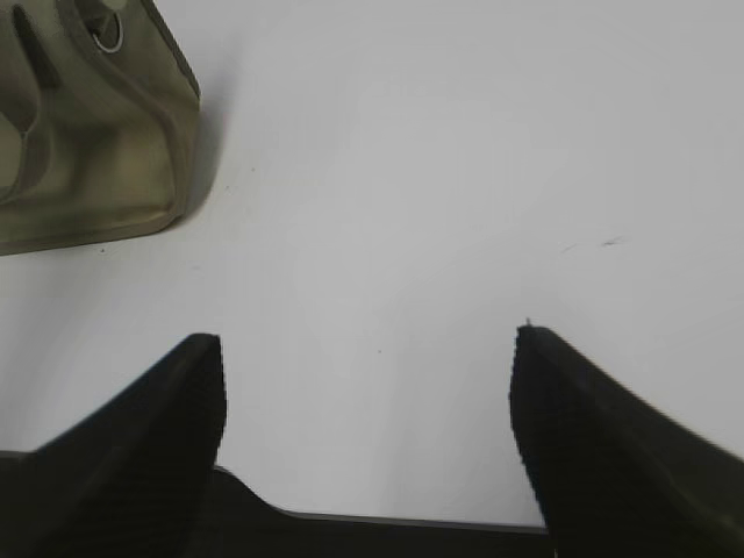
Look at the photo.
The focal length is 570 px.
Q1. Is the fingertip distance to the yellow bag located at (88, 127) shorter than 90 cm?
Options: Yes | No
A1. Yes

